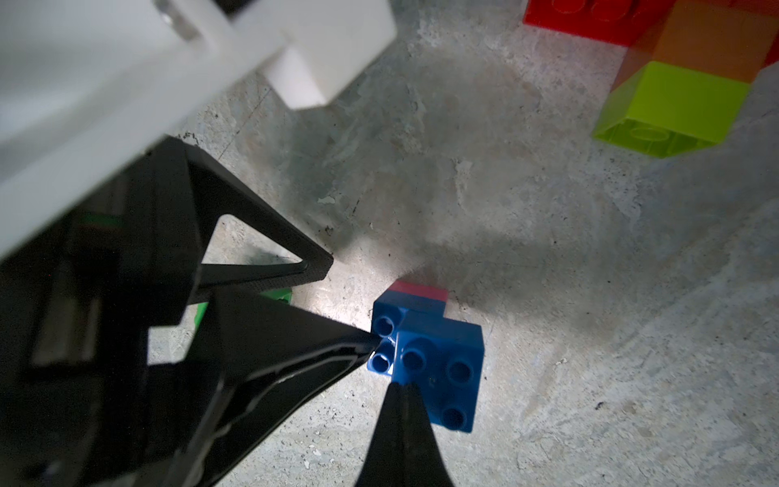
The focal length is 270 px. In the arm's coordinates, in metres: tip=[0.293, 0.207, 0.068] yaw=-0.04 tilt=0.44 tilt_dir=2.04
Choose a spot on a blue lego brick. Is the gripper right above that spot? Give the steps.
Blue lego brick: at (439, 354)
Going straight down, the gripper lands at: (423, 324)
Error right in the picture ~ 0.014 m
Error up in the picture ~ 0.012 m, ignoring height (the point only appears below the landing spot because of the viewpoint)
Picture right, in the arm's axes = (cos(yaw), sin(yaw)) = (cos(-0.04), sin(-0.04)) = (0.999, -0.040)
Picture up, in the arm's axes = (-sin(yaw), cos(yaw)) = (0.040, 0.999)
Move = error right * picture right + error up * picture up = 0.014 * (0.999, -0.040) + 0.012 * (0.040, 0.999) = (0.014, 0.011) m
New position = tip + move = (0.293, 0.207) + (0.014, 0.011) = (0.307, 0.218) m
Distance to move = sqrt(0.014**2 + 0.011**2) = 0.018 m
Lined up (within 0.02 m)? 0.018 < 0.02, so yes
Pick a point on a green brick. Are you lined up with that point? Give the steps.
Green brick: at (669, 112)
Going straight down, the gripper lands at: (423, 324)
Error right in the picture ~ 0.093 m
Error up in the picture ~ 0.095 m
Picture right, in the arm's axes = (cos(yaw), sin(yaw)) = (cos(-0.04), sin(-0.04)) = (0.999, -0.040)
Picture up, in the arm's axes = (-sin(yaw), cos(yaw)) = (0.040, 0.999)
Move = error right * picture right + error up * picture up = 0.093 * (0.999, -0.040) + 0.095 * (0.040, 0.999) = (0.097, 0.091) m
New position = tip + move = (0.293, 0.207) + (0.097, 0.091) = (0.390, 0.298) m
Distance to move = sqrt(0.097**2 + 0.091**2) = 0.133 m
Lined up (within 0.02 m)? 0.133 >= 0.02, so no
